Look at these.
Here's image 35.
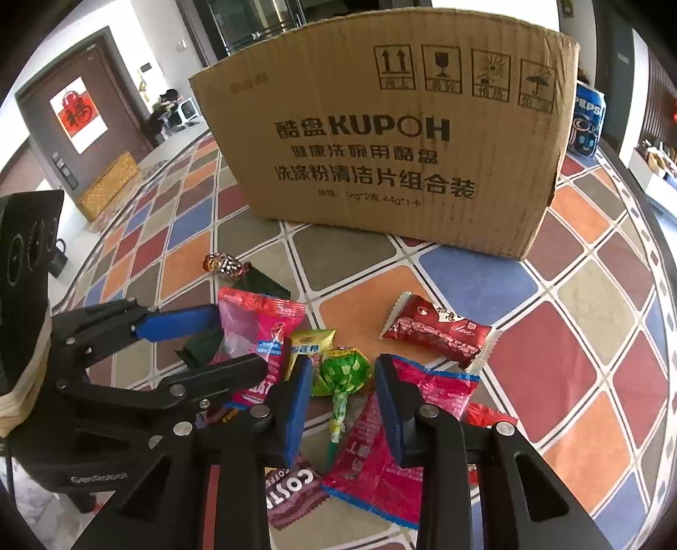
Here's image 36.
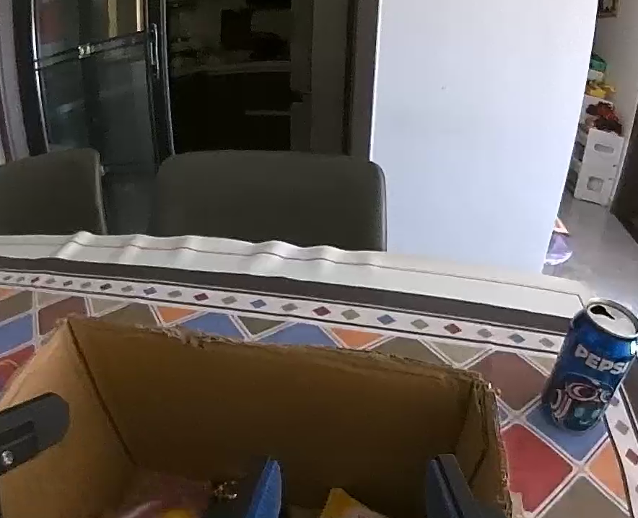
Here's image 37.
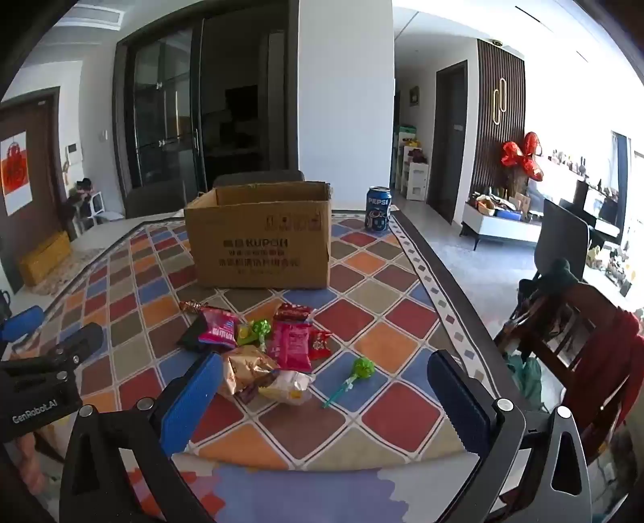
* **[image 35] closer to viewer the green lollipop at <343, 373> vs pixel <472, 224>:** The green lollipop at <343, 373>.
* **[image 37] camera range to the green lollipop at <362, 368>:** 26 centimeters.
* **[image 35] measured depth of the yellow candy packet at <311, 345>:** 14 centimeters.
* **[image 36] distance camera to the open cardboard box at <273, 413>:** 23 centimeters.
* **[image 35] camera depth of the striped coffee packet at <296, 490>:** 10 centimeters.
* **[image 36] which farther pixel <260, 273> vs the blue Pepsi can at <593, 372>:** Pixel <260, 273>.
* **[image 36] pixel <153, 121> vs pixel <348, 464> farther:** Pixel <153, 121>.
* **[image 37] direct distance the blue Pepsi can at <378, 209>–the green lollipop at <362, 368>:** 43 centimeters.
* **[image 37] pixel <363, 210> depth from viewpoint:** 77 centimeters.
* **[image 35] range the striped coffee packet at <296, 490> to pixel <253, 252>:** 18 centimeters.
